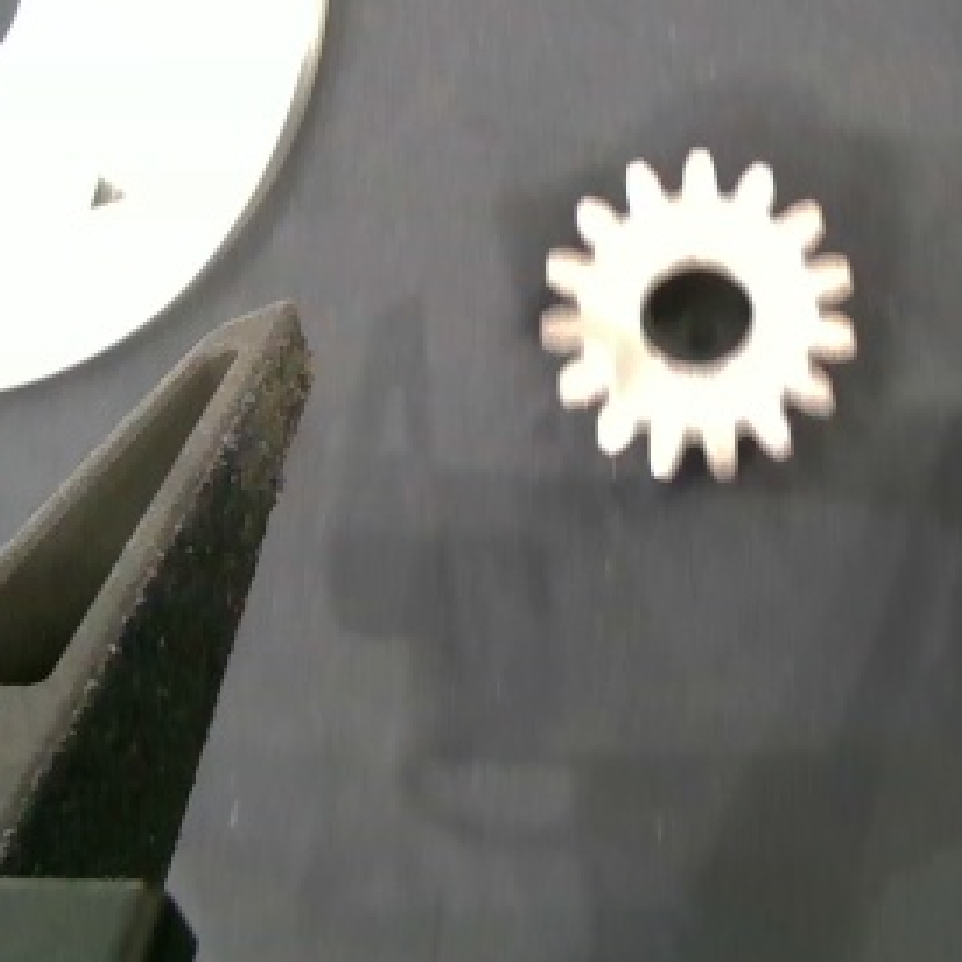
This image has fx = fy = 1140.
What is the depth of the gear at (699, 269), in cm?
15.7
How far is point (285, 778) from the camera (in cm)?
19.6
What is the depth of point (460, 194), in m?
0.179
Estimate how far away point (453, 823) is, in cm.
19.5
